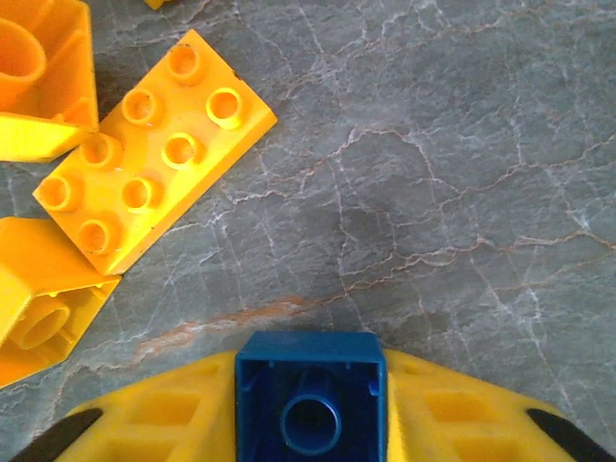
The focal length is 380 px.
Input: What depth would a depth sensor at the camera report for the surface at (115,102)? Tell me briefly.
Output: The surface at (115,102) is at a depth of 4.4 inches.
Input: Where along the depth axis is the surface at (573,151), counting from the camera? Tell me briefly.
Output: From the lens, the surface at (573,151) is about 3.8 inches away.
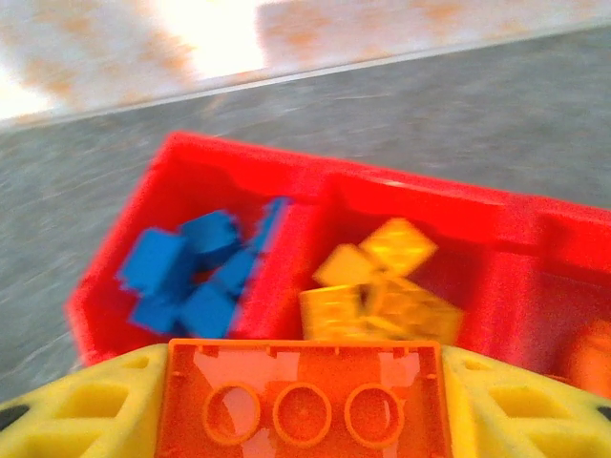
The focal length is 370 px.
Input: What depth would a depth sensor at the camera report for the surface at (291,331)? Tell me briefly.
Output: The surface at (291,331) is at a depth of 9.2 inches.
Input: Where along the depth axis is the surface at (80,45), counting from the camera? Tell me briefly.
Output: From the lens, the surface at (80,45) is about 15.1 inches away.
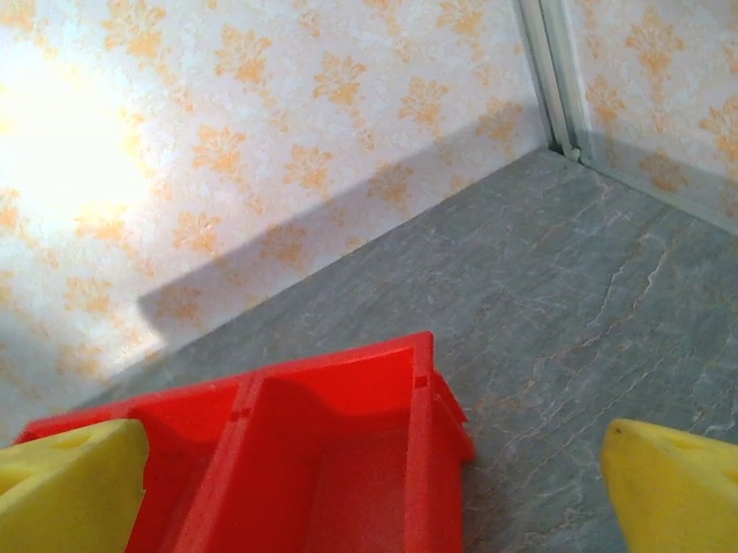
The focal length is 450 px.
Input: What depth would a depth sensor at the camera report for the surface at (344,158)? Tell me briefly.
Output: The surface at (344,158) is at a depth of 19.5 inches.
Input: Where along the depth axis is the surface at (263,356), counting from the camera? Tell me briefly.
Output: From the lens, the surface at (263,356) is about 17.2 inches away.
